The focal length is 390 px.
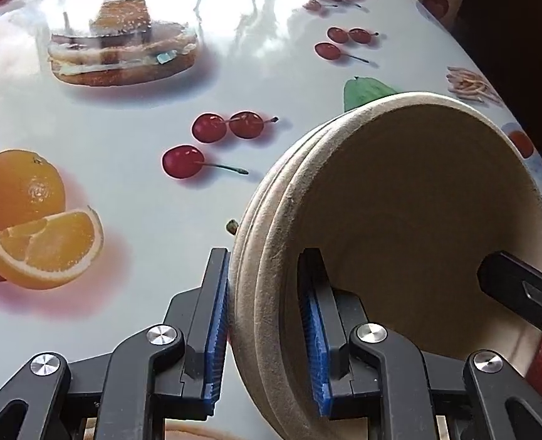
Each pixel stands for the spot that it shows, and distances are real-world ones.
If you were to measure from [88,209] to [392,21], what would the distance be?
0.922 feet

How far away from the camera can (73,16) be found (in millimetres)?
201

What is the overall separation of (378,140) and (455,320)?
89mm

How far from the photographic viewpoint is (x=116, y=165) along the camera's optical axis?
6.72 inches

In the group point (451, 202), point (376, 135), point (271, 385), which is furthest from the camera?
point (451, 202)

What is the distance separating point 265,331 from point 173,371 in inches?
0.93

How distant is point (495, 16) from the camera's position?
759 mm

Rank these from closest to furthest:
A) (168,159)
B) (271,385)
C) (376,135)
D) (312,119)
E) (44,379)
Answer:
(44,379), (271,385), (376,135), (168,159), (312,119)

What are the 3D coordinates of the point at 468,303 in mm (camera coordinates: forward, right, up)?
(152, 86, -39)

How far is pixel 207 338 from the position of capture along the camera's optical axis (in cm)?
8.4

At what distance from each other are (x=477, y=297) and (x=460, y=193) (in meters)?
0.047

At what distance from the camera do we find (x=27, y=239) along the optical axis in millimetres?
144

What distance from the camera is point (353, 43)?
0.263m

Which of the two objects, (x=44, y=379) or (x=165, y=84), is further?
(x=165, y=84)

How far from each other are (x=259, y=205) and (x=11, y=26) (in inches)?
8.54

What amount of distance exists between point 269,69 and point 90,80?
0.109 metres

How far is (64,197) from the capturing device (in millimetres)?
157

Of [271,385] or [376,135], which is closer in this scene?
[271,385]

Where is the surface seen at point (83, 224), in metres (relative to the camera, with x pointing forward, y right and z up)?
(0.155, -0.081, -0.004)

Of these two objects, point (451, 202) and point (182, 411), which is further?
point (451, 202)

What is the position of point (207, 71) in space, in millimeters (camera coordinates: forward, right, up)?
(211, -38, 86)

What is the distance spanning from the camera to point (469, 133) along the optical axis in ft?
0.417

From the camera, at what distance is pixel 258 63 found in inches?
8.90
